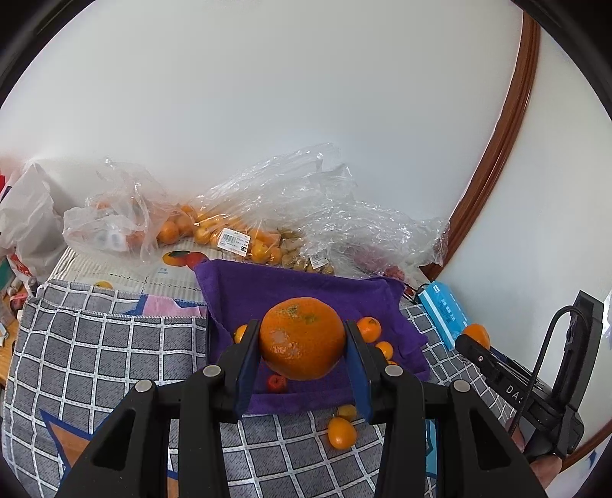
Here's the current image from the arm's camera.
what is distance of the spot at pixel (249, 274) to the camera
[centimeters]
35
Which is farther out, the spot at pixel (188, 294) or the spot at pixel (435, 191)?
spot at pixel (435, 191)
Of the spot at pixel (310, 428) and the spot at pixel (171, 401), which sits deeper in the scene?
spot at pixel (310, 428)
